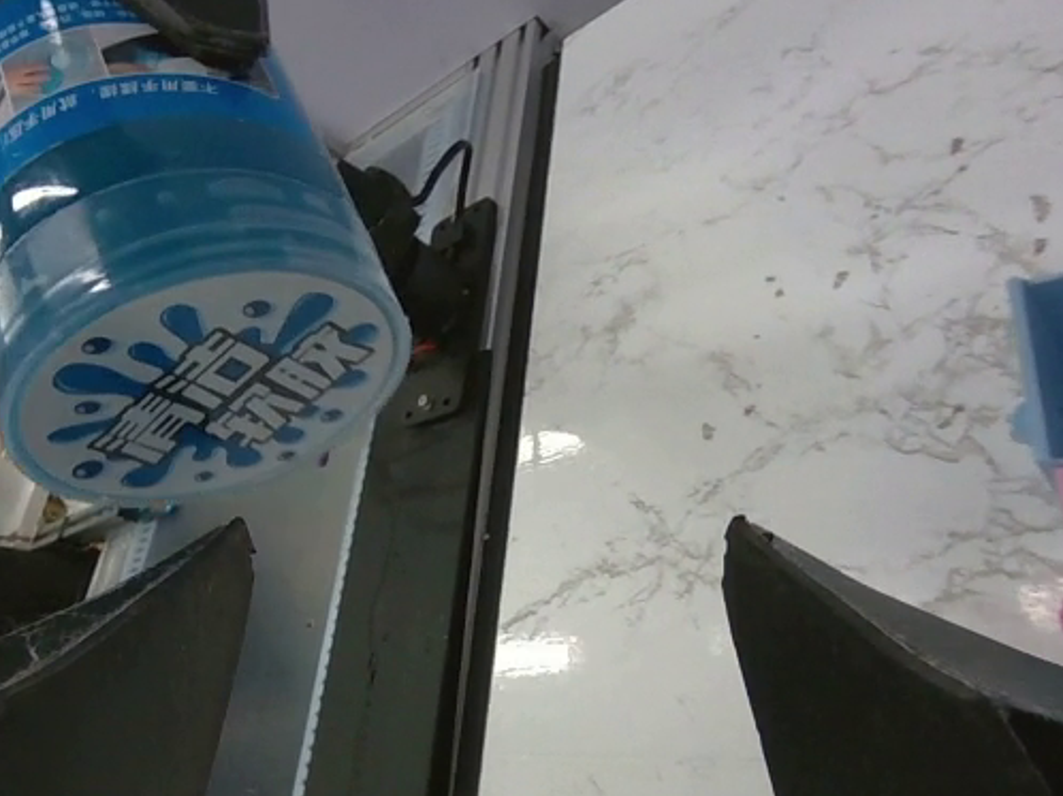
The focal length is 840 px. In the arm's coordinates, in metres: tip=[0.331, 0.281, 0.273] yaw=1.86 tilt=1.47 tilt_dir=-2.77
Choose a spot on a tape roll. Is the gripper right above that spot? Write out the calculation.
Tape roll: pixel (159, 261)
Going straight down, the gripper lands at: (916, 768)
Error right in the image ≈ 0.005 m (measured parallel to the ground, though from here the point appears left of the landing spot)
Error up in the image ≈ 0.013 m
Image right, in the arm's axes = (cos(yaw), sin(yaw)) = (cos(1.86), sin(1.86)) = (-0.285, 0.958)
Image up, in the arm's axes = (-sin(yaw), cos(yaw)) = (-0.958, -0.285)
Move = error right × image right + error up × image up = 0.005 × (-0.285, 0.958) + 0.013 × (-0.958, -0.285) = (-0.014, 0.001) m
New position = tip + move = (0.331, 0.281) + (-0.014, 0.001) = (0.317, 0.282) m
Distance to move = √((-0.014)² + 0.001²) = 0.014 m
Lined up (within 0.02 m)? 0.014 < 0.02, so yes
